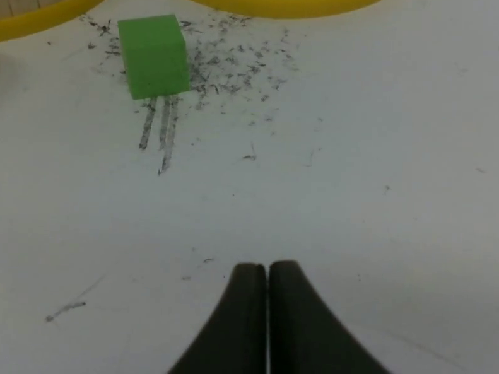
estimated width of the green cube = 3.6 cm
the green cube camera distance = 33.2 cm
